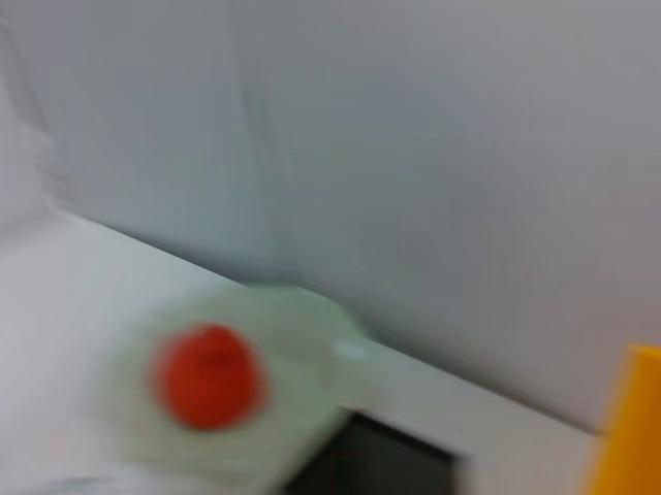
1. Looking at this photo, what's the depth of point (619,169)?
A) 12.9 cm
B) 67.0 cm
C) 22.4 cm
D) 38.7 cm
D
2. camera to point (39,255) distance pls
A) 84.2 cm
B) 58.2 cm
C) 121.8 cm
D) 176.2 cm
A
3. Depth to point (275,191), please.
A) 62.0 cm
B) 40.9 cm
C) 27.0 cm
A
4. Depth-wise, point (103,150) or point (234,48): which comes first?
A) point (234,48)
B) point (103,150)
A
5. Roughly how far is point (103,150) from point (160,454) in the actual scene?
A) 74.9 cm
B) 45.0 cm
B
